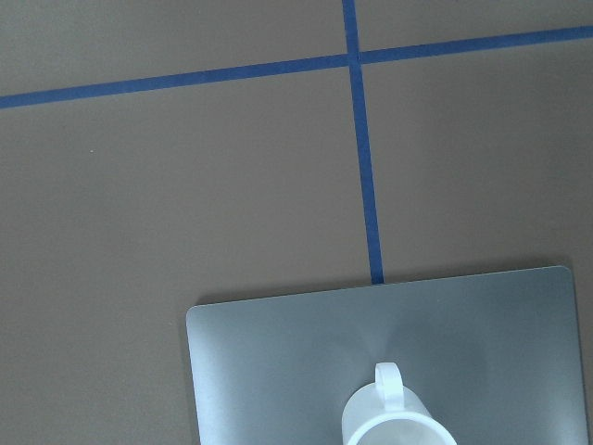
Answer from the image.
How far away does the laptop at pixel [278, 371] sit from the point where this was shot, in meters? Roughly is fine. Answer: around 0.34m
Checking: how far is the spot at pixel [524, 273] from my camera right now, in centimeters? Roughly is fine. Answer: around 33cm
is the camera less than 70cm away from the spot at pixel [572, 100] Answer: yes
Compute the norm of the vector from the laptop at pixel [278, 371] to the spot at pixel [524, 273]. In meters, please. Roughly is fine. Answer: around 0.21m
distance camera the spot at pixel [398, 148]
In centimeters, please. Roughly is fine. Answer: around 34cm
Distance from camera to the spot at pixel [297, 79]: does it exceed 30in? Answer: no
